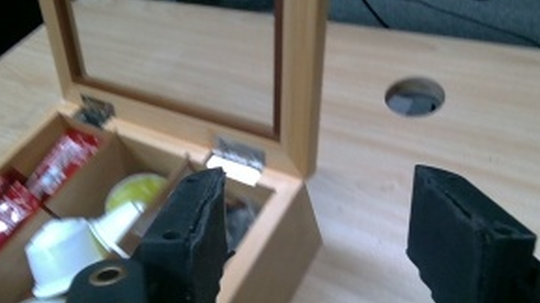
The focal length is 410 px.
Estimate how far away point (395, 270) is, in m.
0.261
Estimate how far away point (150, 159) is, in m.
0.286
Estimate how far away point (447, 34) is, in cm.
138.4
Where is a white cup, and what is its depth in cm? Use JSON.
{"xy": [62, 249], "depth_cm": 23.7}
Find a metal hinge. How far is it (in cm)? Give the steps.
Pixel: (234, 156)
Edge pixels: (231, 175), (243, 144)
Size in the image = sqrt((243 - 231)^2 + (175 - 144)^2) = 33 px
Physical size ≈ 2.0 cm
Depth = focal length * physical size / size in the image = 410 * 2.0 / 33 = 24.8 cm
